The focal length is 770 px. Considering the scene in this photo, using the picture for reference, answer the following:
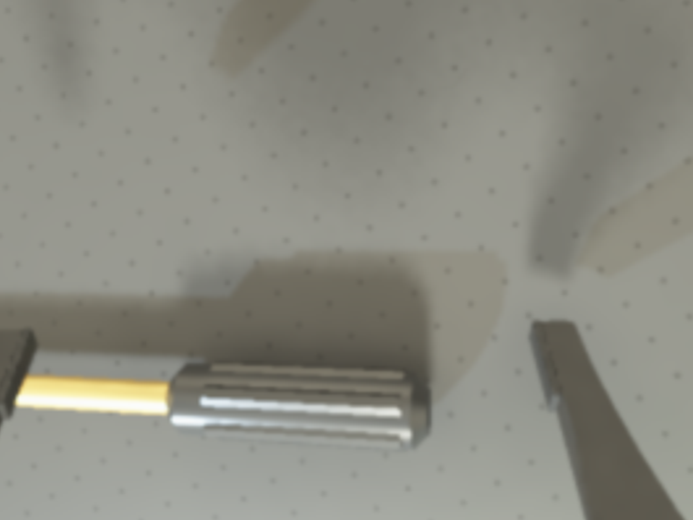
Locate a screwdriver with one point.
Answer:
(231, 401)

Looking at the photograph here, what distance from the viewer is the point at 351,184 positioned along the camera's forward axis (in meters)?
0.170

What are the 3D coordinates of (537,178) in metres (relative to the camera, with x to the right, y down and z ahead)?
(0.040, -0.017, 0.162)

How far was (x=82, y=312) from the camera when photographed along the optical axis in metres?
0.186

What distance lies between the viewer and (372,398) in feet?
0.509

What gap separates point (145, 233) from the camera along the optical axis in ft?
0.596

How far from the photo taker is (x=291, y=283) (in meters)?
0.174

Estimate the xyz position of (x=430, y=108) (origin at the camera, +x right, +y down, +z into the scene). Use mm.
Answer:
(18, -33, 165)

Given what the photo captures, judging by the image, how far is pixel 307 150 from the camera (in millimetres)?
172

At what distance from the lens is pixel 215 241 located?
178mm

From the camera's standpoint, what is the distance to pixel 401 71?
0.546 feet
